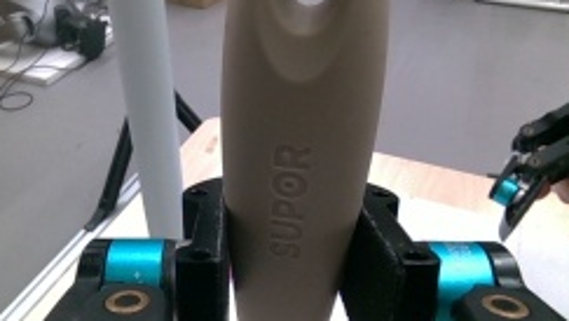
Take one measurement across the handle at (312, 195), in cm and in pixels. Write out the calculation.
Physical span ≈ 2.3 cm
Edge pixels: (227, 190), (362, 199)
Apparent span = √((362 - 227)² + (199 - 190)²) = 135 px
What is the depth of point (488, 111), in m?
1.972
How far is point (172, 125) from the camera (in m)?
0.202
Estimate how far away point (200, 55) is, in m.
2.400
